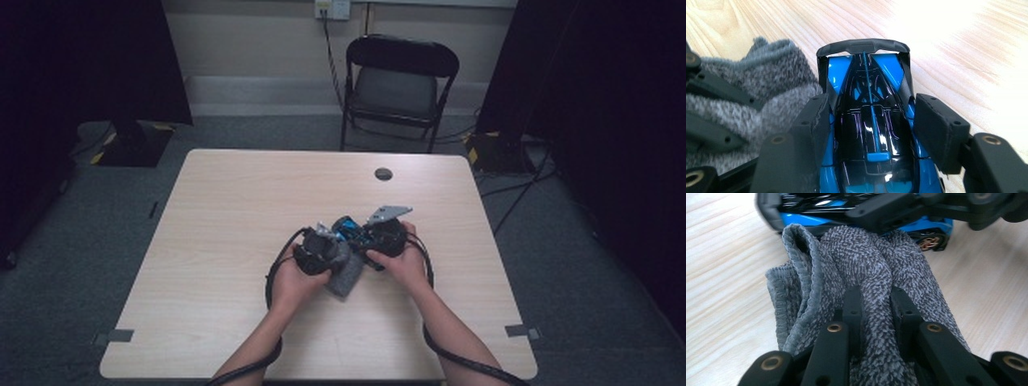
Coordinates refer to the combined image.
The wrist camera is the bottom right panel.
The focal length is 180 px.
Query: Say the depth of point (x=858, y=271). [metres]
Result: 0.087 metres
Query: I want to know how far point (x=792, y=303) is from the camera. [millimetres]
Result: 79 millimetres
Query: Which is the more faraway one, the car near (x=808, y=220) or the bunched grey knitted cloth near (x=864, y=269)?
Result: The car
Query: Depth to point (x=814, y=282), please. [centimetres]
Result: 7.0 centimetres
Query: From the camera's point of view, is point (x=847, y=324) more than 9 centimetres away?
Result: No
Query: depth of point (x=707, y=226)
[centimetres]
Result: 13.1 centimetres
